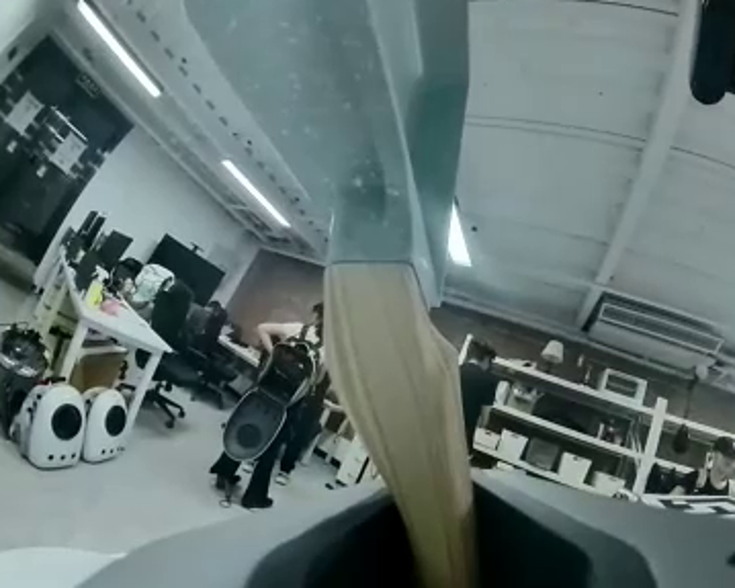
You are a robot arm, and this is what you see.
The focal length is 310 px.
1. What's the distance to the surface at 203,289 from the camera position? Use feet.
15.4 ft
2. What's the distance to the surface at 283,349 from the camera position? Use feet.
6.6 ft
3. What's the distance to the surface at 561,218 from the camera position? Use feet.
6.9 ft
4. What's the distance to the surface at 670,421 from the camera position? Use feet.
5.9 ft
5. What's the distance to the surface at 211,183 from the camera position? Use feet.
14.3 ft
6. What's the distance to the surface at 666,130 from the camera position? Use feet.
3.1 ft
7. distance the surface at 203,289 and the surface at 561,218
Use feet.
15.8 ft
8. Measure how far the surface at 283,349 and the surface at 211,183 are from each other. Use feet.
11.5 ft
